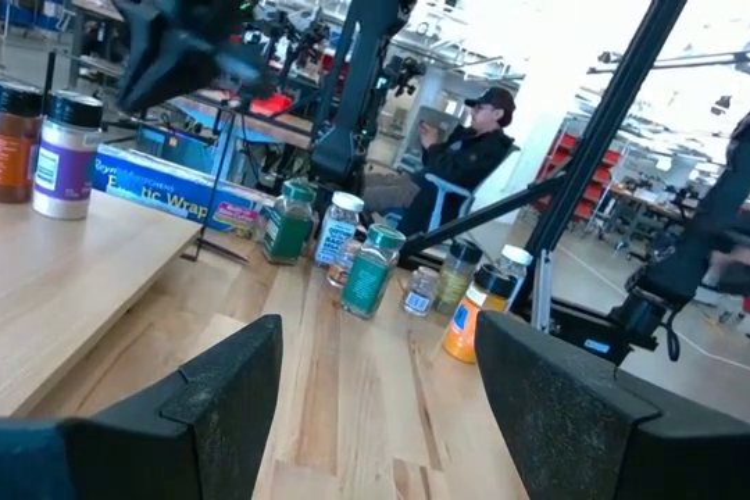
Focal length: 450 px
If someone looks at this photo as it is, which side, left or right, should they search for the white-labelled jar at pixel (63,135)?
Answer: Left
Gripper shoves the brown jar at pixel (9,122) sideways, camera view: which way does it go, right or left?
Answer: Left
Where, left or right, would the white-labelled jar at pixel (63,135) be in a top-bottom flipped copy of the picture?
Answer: Left
